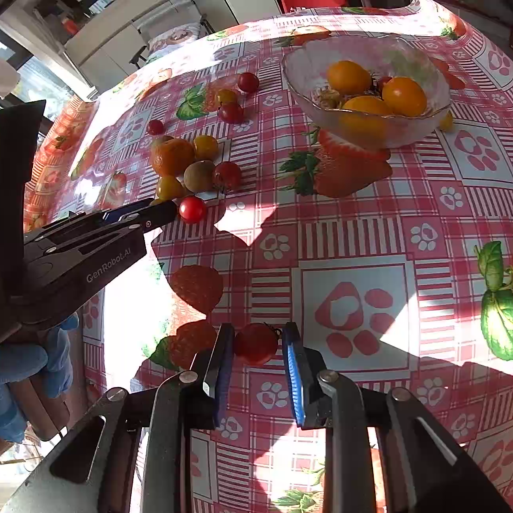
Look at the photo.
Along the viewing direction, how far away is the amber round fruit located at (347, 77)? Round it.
About 14 centimetres
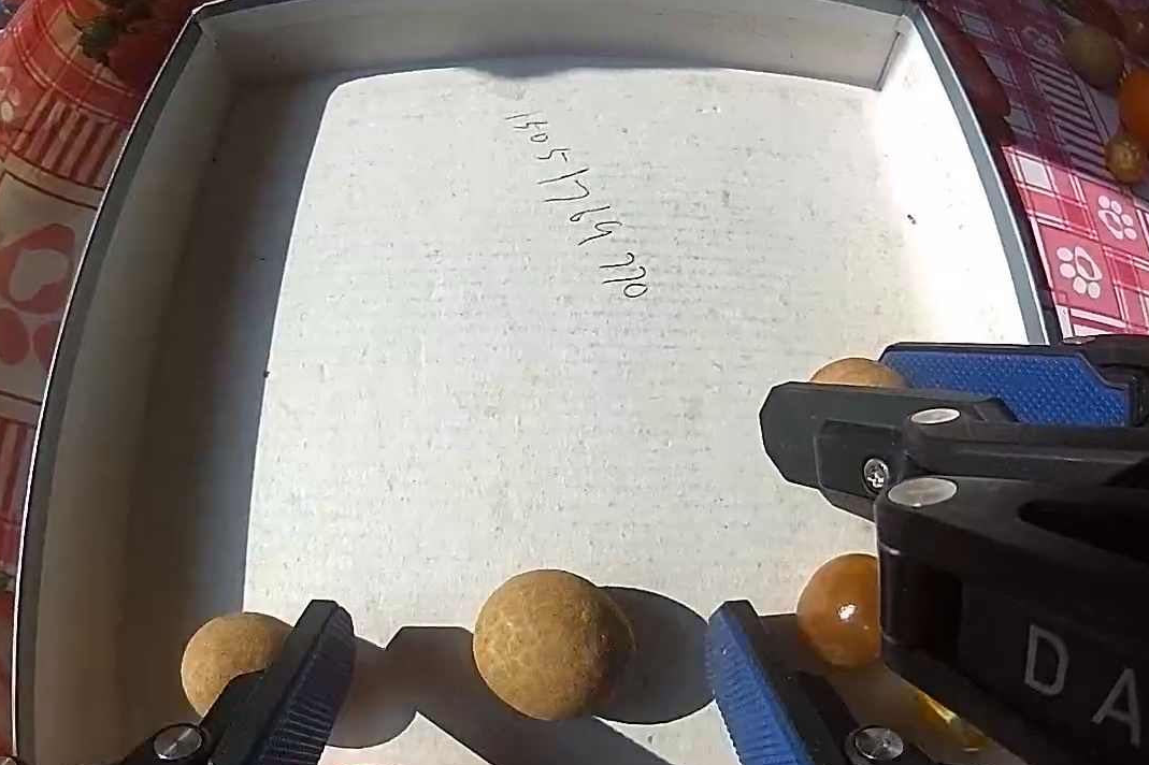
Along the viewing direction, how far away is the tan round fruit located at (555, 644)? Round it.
About 11 centimetres
